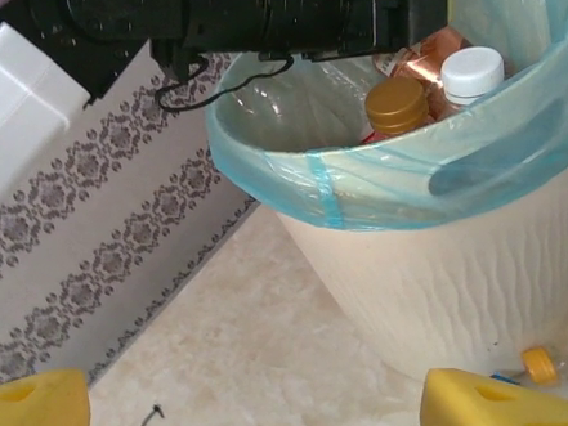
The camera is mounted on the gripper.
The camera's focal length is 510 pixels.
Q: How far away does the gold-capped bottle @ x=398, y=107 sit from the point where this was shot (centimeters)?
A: 33.9 cm or so.
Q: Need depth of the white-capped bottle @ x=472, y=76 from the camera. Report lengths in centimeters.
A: Depth: 28.1 cm.
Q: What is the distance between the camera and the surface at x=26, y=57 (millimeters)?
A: 204 mm from the camera.
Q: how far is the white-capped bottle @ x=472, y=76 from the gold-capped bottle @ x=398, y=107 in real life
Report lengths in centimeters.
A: I'd say 6.5 cm.
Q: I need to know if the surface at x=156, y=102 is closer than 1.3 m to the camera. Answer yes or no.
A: yes
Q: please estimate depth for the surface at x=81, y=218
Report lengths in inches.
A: That's 26.0 in.
